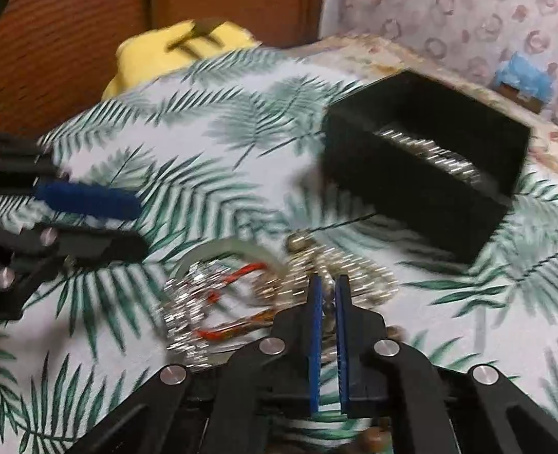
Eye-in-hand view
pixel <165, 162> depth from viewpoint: 24.0 centimeters.
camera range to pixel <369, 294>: 16.2 centimeters.
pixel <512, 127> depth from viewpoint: 19.8 centimeters.
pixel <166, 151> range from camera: 24.9 centimeters.
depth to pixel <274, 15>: 103.4 centimeters.
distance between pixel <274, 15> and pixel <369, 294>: 122.2 centimeters.
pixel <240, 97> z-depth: 30.9 centimeters.
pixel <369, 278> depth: 17.0 centimeters.
